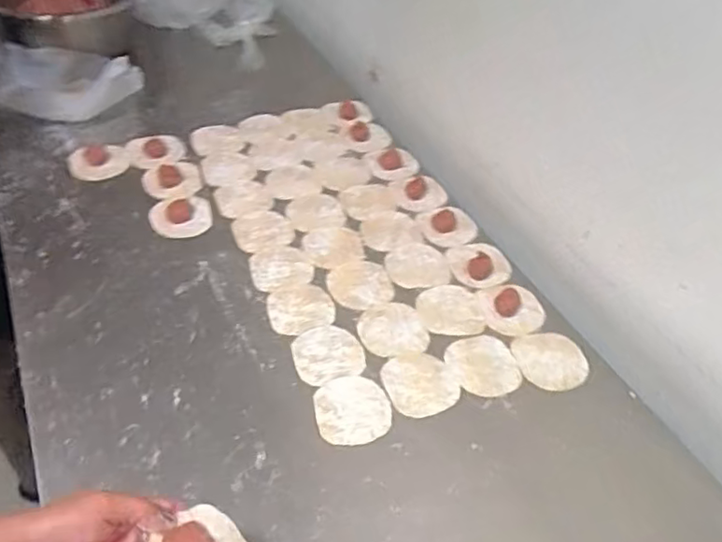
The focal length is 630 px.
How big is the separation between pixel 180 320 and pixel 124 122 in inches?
17.12

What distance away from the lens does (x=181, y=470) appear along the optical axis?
60.3 cm

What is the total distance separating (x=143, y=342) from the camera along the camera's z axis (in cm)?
69.9

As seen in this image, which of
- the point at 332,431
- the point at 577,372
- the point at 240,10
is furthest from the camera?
the point at 240,10

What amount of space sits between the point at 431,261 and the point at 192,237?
0.321 m

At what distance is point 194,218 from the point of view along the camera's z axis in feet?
2.808

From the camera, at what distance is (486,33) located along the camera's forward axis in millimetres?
876

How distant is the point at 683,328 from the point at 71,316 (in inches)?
27.02

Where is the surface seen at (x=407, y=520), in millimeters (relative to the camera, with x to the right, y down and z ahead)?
(43, 231, 587)

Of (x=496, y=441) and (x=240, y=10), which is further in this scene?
(x=240, y=10)

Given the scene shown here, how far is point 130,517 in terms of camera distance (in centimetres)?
44.8

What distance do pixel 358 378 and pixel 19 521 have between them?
360mm

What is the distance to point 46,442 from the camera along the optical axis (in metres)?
0.610

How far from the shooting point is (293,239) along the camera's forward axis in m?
0.847

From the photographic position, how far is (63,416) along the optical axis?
629 mm

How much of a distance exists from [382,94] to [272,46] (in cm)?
34.3

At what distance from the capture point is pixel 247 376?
2.253ft

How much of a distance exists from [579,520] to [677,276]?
279 millimetres

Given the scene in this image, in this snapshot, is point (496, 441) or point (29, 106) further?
point (29, 106)

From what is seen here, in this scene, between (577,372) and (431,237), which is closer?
(577,372)

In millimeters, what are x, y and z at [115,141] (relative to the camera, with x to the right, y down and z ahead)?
(-395, -208, 991)

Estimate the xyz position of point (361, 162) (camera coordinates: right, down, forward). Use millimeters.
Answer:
(0, -172, 987)

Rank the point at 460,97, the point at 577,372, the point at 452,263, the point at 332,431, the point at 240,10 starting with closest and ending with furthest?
the point at 332,431 → the point at 577,372 → the point at 452,263 → the point at 460,97 → the point at 240,10
